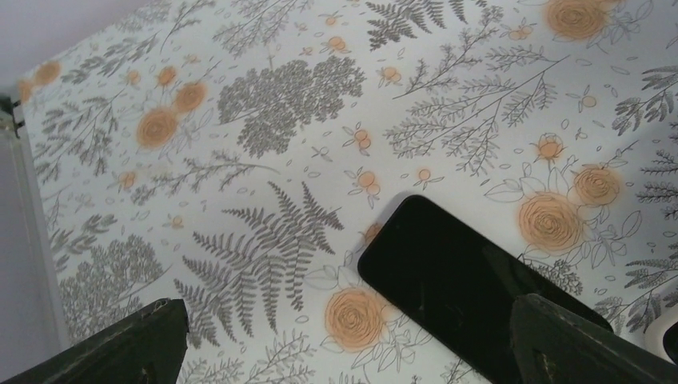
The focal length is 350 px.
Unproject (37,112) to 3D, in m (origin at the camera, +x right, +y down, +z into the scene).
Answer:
(-0.303, -0.079, 0.343)

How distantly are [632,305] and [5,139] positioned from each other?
1.813ft

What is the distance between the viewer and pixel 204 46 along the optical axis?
33.2 centimetres

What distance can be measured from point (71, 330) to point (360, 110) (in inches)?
11.18

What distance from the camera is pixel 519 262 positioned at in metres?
0.221

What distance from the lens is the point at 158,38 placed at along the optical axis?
1.134ft

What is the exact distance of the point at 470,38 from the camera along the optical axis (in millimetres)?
284

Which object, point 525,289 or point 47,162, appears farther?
point 47,162

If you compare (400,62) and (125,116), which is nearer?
(400,62)

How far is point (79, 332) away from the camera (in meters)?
0.264

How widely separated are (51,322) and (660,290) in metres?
0.432

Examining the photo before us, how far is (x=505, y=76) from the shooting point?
0.269m

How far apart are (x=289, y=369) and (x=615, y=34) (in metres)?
0.345

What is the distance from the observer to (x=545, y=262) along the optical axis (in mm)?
224

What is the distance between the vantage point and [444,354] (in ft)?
0.714

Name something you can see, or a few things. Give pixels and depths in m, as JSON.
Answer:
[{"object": "slab", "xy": [464, 280], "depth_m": 0.223}]

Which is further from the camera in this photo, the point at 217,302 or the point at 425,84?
the point at 425,84

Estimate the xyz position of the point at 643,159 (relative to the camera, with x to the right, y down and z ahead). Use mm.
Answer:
(206, -21, 233)
